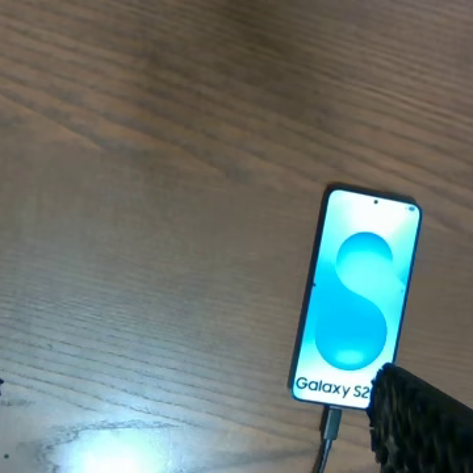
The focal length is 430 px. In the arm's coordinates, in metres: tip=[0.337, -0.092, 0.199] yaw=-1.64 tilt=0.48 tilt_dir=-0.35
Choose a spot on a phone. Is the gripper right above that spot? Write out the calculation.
Phone: at (369, 218)
Going straight down, the gripper lands at: (143, 285)
Gap right in the picture ~ 0.162 m
Gap up in the picture ~ 0.048 m
Picture right, in the arm's axes = (cos(yaw), sin(yaw)) = (cos(-1.64), sin(-1.64)) = (-0.069, -0.998)
Picture up, in the arm's axes = (-sin(yaw), cos(yaw)) = (0.998, -0.069)
Move = gap right * picture right + gap up * picture up = 0.162 * (-0.069, -0.998) + 0.048 * (0.998, -0.069) = (0.037, -0.165) m
Goal = tip + move = (0.337, -0.092) + (0.037, -0.165) = (0.374, -0.257) m
Length of the move = sqrt(0.037**2 + (-0.165)**2) = 0.169 m
Lined up (within 0.02 m)? 0.169 >= 0.02, so no
